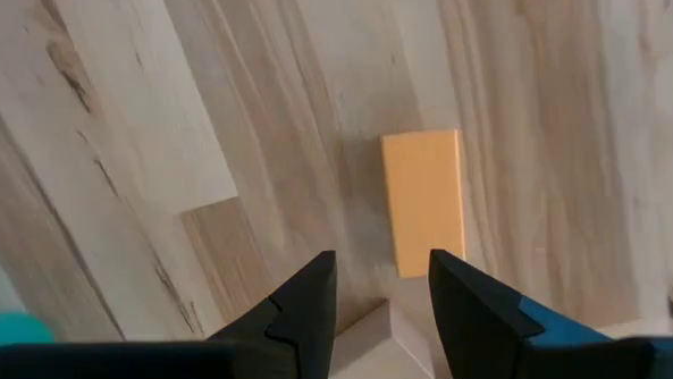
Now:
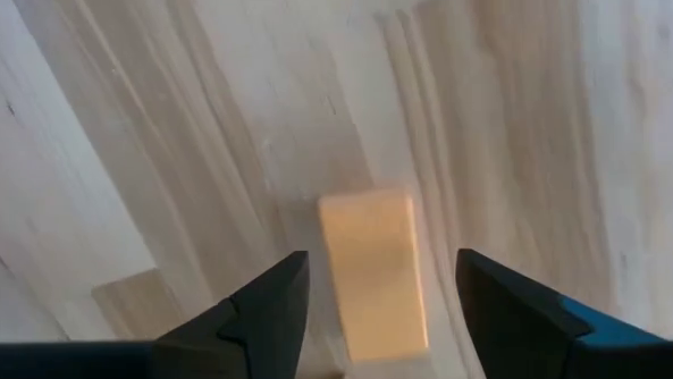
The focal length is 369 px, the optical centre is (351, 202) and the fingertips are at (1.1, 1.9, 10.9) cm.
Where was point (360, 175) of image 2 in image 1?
[412, 117]
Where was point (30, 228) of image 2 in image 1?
[137, 153]
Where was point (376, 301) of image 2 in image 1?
[425, 223]
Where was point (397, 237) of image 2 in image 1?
[446, 167]
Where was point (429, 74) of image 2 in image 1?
[473, 31]
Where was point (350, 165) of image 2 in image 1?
[404, 108]
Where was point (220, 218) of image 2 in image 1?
[295, 154]
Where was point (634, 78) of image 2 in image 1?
[645, 40]
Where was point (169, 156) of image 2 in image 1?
[259, 101]
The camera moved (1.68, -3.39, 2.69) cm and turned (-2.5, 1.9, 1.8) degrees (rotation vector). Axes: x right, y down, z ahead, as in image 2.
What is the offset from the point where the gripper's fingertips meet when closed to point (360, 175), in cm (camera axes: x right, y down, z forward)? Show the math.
Match in image 1: (412, 117)
Lens distortion: small
With the camera's turn undone = (412, 117) rotated by (2.5, -1.9, -1.8) degrees = (397, 99)
Shift in y = 99 - 175 = -76 px
Pixels from centre = 99 - 202 = -103 px
Depth = (focal length * move down - pixels from centre * move ahead) / shift = (369 * (-3.39) - (-103) * 2.69) / (-76) = (-1250.91 - (-277.07)) / (-76) = -973.84 / (-76) = 12.8 cm
Right of the camera = (x - centre x) * depth / focal length = (360 - 351) * 12.8 / 369 = 0.3 cm
Down from the camera = (y - centre y) * depth / focal length = (175 - 202) * 12.8 / 369 = -0.9 cm
From the fingertips = (right, down, depth) - fingertips = (0.3, -0.9, 12.8) - (1.1, 1.9, 10.9) = (-0.8, -2.8, 1.9) cm
Between the fingers? no
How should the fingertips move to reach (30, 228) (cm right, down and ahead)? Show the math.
Match in image 1: (137, 153)
Lens distortion: small
With the camera's turn undone = (137, 153) rotated by (2.5, -1.9, -1.8) degrees = (117, 142)
Shift in x = 117 - 30 = 87 px
Pixels from centre = 117 - 351 = -234 px
Depth = (focal length * move right - pixels from centre * move ahead) / shift = (369 * 1.68 - (-234) * 2.69) / 87 = (619.92 - (-629.46)) / 87 = 1249.38 / 87 = 14.4 cm
Right of the camera: about -12.7 cm
Down from the camera: about 1.0 cm
From the fingertips = (right, down, depth) - fingertips = (-12.7, 1.0, 14.4) - (1.1, 1.9, 10.9) = (-13.8, -0.9, 3.5) cm
Between the fingers? no
